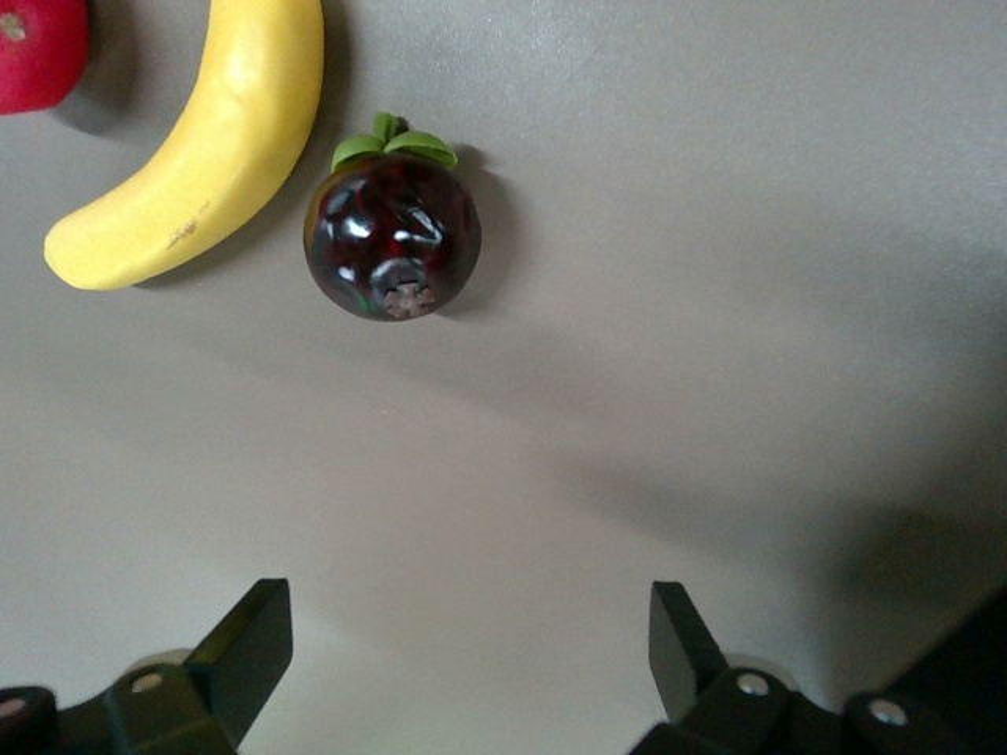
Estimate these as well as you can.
1. Looking at the picture, what's the actual width of the small dark purple fruit?
2.2 inches.
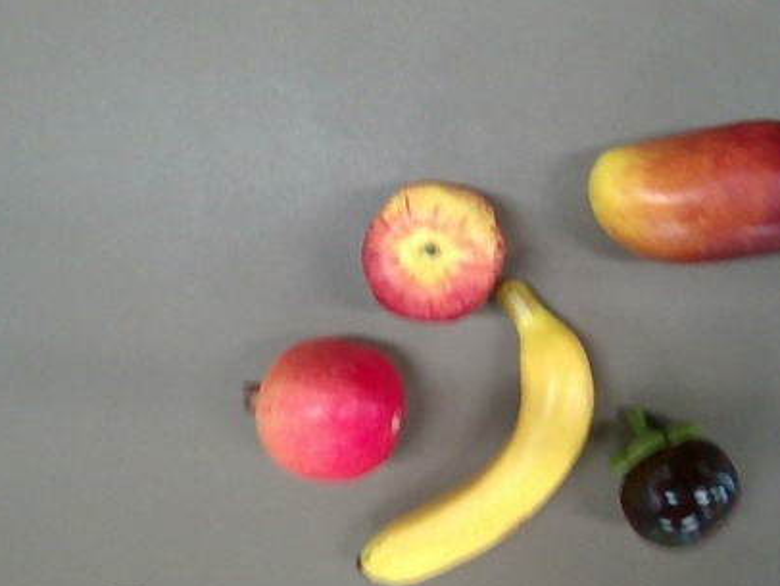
2. Looking at the picture, what's the actual width of the apple near (433, 248)?
2.7 inches.
